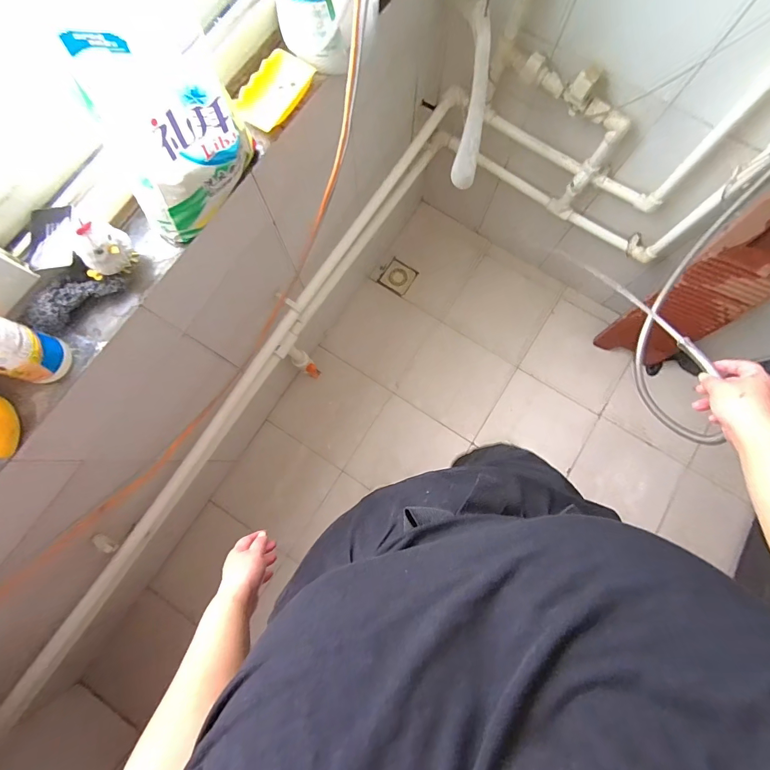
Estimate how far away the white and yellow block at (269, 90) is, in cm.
58.8
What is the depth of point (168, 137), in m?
0.399
